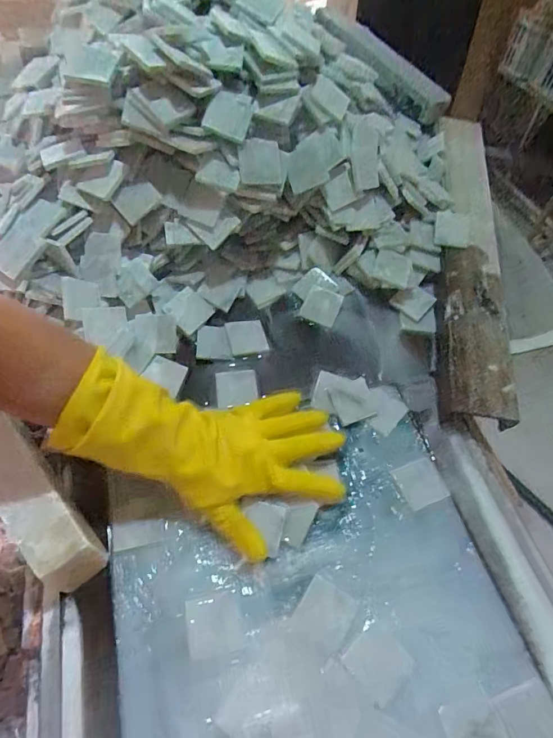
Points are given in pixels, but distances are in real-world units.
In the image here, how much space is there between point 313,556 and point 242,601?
3.28 inches

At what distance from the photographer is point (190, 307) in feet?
1.885

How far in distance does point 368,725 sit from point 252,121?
0.608 m

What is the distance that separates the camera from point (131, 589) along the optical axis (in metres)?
0.424

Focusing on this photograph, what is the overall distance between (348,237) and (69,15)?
448mm

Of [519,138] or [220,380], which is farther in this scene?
[519,138]

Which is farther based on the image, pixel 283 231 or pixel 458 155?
pixel 458 155

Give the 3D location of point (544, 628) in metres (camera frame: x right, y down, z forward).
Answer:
(0.257, 0.248, 0.414)

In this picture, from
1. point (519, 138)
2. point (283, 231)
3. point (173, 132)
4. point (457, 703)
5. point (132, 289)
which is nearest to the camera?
point (457, 703)

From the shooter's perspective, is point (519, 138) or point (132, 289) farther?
point (519, 138)

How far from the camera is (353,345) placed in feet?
1.913

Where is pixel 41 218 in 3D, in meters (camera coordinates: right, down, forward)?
(-0.288, -0.185, 0.532)

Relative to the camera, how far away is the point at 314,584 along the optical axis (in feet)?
1.427

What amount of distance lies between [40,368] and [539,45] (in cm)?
128.8

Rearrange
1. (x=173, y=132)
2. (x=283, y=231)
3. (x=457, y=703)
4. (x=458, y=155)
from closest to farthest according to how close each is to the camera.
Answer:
(x=457, y=703) < (x=173, y=132) < (x=283, y=231) < (x=458, y=155)

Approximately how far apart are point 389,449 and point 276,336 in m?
0.209

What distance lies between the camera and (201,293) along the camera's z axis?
0.583m

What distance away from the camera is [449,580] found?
1.424 ft

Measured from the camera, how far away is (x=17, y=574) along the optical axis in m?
0.891

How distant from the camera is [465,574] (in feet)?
1.433

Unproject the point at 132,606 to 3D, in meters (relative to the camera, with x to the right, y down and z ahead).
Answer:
(-0.138, 0.229, 0.417)

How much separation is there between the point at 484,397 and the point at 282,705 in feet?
1.217

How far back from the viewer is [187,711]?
36.8cm
